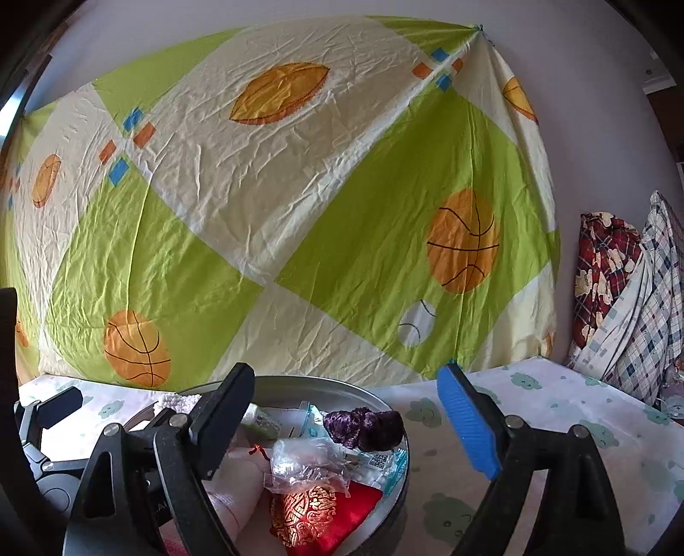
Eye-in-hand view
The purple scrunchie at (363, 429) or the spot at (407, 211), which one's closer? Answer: purple scrunchie at (363, 429)
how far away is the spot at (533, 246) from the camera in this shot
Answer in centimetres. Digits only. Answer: 35.9
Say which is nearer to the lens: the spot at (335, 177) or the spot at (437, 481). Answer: spot at (437, 481)
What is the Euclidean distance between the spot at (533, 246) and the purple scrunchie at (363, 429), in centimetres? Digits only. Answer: 40.3
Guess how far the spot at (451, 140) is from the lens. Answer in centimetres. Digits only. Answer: 35.1
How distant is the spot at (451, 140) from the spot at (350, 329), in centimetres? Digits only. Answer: 34.7
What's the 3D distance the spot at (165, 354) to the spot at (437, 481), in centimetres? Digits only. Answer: 40.7
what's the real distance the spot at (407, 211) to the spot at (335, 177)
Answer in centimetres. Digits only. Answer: 11.6
